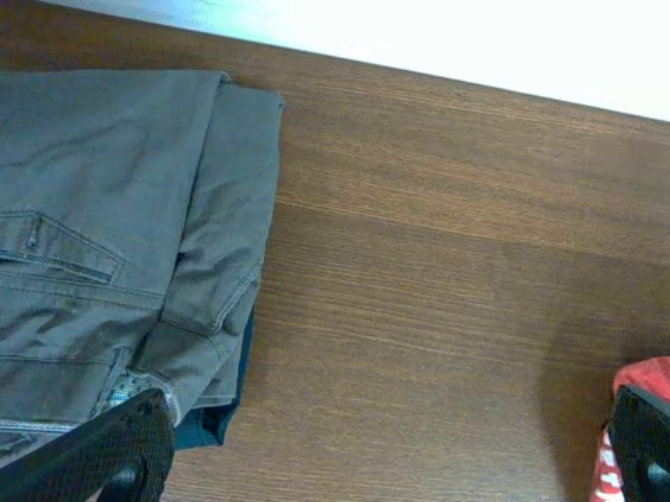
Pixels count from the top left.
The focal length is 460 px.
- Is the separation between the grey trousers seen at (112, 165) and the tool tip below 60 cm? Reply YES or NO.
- YES
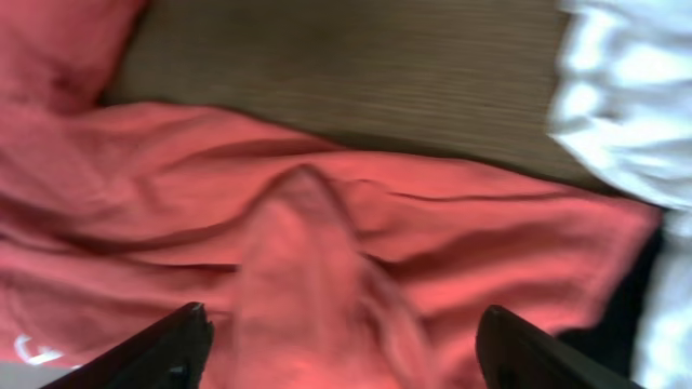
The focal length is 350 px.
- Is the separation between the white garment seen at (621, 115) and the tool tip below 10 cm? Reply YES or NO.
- NO
